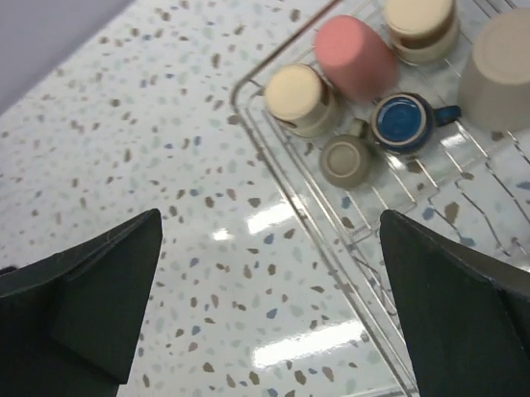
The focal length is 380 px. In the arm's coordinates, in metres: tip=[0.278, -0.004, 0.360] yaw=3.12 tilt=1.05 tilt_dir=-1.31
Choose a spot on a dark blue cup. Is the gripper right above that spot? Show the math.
Dark blue cup: at (403, 120)
Going straight down, the gripper lands at: (398, 215)
Offset right in the picture ≈ 0.023 m
Offset up in the picture ≈ 0.092 m
Picture right, in the arm's axes = (cos(yaw), sin(yaw)) = (cos(3.12), sin(3.12)) = (-1.000, 0.022)
Picture up, in the arm's axes = (-sin(yaw), cos(yaw)) = (-0.022, -1.000)
Move = offset right · picture right + offset up · picture up = 0.023 · (-1.000, 0.022) + 0.092 · (-0.022, -1.000) = (-0.025, -0.091) m
Goal = tip + move = (0.278, -0.004) + (-0.025, -0.091) = (0.253, -0.095) m
Length of the move = √((-0.025)² + (-0.091)²) = 0.094 m
Lined up (within 0.02 m)? 0.094 ≥ 0.02, so no
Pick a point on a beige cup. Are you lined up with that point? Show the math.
Beige cup: at (510, 74)
Going straight down, the gripper lands at: (398, 215)
Offset right in the picture ≈ 0.108 m
Offset up in the picture ≈ 0.106 m
Picture right, in the arm's axes = (cos(yaw), sin(yaw)) = (cos(3.12), sin(3.12)) = (-1.000, 0.022)
Picture up, in the arm's axes = (-sin(yaw), cos(yaw)) = (-0.022, -1.000)
Move = offset right · picture right + offset up · picture up = 0.108 · (-1.000, 0.022) + 0.106 · (-0.022, -1.000) = (-0.110, -0.104) m
Goal = tip + move = (0.278, -0.004) + (-0.110, -0.104) = (0.168, -0.108) m
Length of the move = √((-0.110)² + (-0.104)²) = 0.151 m
Lined up (within 0.02 m)? 0.151 ≥ 0.02, so no
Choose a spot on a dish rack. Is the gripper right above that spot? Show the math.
Dish rack: at (491, 190)
Going straight down, the gripper lands at: (398, 215)
Offset right in the picture ≈ 0.101 m
Offset up in the picture ≈ 0.028 m
Picture right, in the arm's axes = (cos(yaw), sin(yaw)) = (cos(3.12), sin(3.12)) = (-1.000, 0.022)
Picture up, in the arm's axes = (-sin(yaw), cos(yaw)) = (-0.022, -1.000)
Move = offset right · picture right + offset up · picture up = 0.101 · (-1.000, 0.022) + 0.028 · (-0.022, -1.000) = (-0.102, -0.026) m
Goal = tip + move = (0.278, -0.004) + (-0.102, -0.026) = (0.176, -0.030) m
Length of the move = √((-0.102)² + (-0.026)²) = 0.105 m
Lined up (within 0.02 m)? 0.105 ≥ 0.02, so no
